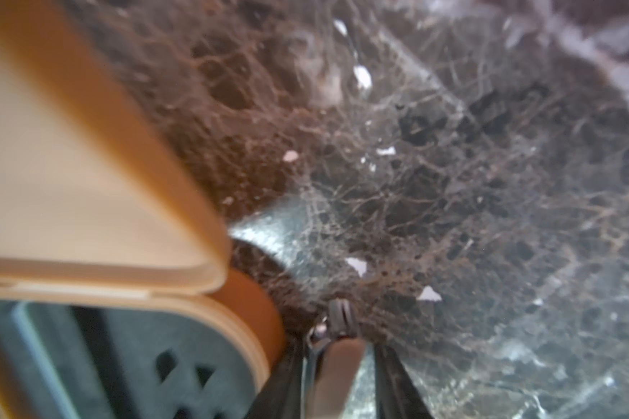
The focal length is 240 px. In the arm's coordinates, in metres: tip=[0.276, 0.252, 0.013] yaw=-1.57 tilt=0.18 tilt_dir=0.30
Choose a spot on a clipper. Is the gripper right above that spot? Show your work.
Clipper: at (332, 374)
Spot straight below the gripper: (338, 359)
Offset right in the picture ≈ -0.001 m
Offset up in the picture ≈ 0.007 m, after correcting for the viewing angle (in raw pixels, the point is below the landing spot)
Picture right, in the arm's axes = (cos(yaw), sin(yaw)) = (cos(-1.57), sin(-1.57)) = (0.001, -1.000)
Picture up, in the arm's axes = (-sin(yaw), cos(yaw)) = (1.000, 0.001)
Move = offset right * picture right + offset up * picture up = -0.001 * (0.001, -1.000) + 0.007 * (1.000, 0.001) = (0.007, 0.001) m
Target = tip + move = (0.276, 0.252) + (0.007, 0.001) = (0.283, 0.253) m
Distance to move = sqrt(0.007^2 + 0.001^2) = 0.007 m
Lined up (within 0.02 m)? 0.007 < 0.02, so yes
